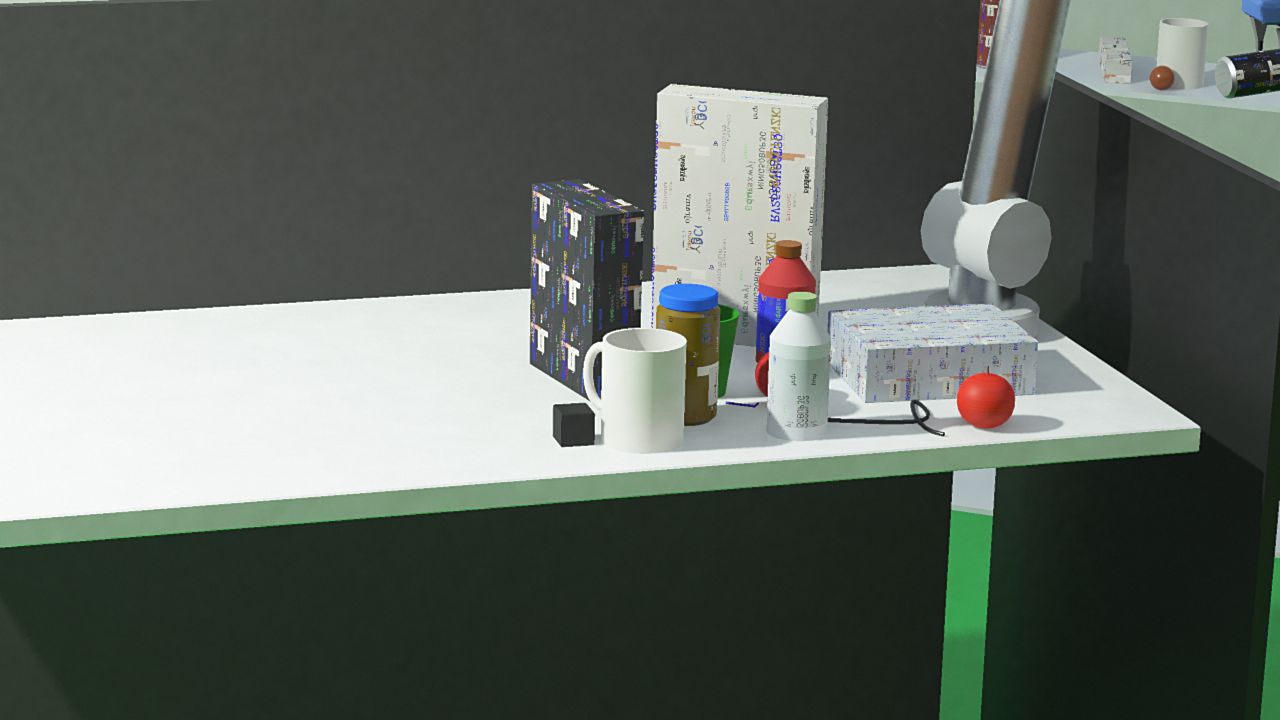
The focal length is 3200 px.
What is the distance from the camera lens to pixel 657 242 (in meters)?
3.725

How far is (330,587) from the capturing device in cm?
397.5

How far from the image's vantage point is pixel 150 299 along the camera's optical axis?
3799 mm

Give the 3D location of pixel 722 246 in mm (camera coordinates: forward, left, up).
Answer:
(3703, -95, 131)

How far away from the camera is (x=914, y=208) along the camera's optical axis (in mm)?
4064

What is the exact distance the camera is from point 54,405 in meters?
3.452

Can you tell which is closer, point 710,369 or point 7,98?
point 710,369

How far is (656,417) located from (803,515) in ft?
2.763

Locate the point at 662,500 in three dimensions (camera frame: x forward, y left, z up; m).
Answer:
(4.077, -0.029, -0.179)

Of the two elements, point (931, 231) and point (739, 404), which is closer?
point (739, 404)

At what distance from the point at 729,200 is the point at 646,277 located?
1.055ft

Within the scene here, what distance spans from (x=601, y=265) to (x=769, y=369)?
221 mm

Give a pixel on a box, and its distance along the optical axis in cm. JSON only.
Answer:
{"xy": [928, 350], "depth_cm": 352.9}

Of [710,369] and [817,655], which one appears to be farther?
[817,655]

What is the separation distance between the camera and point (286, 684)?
399.5 centimetres

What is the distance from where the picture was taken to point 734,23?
154.28 inches

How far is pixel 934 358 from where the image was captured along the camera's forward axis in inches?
139.13

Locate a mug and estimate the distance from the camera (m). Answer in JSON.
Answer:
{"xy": [640, 389], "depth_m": 3.326}

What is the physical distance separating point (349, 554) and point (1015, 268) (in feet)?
2.958
